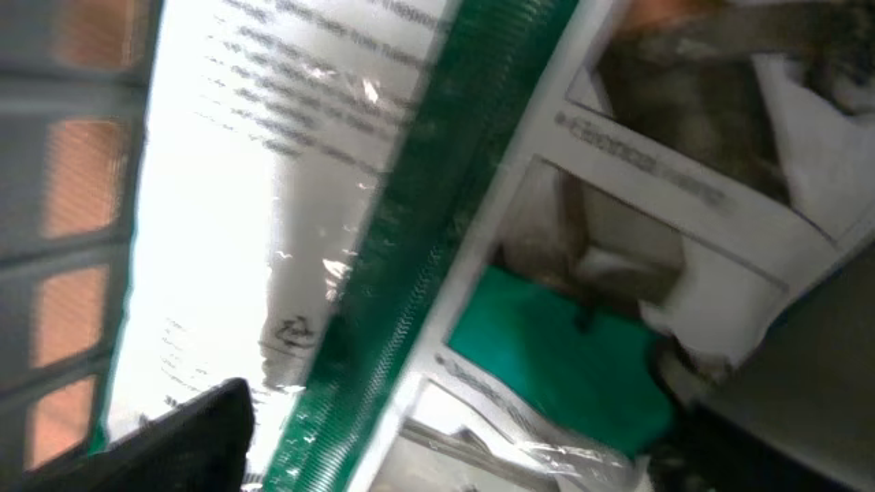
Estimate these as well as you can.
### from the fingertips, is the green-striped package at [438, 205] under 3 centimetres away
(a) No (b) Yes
a

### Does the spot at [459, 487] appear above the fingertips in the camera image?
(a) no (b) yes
a

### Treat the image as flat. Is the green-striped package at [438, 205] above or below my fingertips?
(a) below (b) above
b

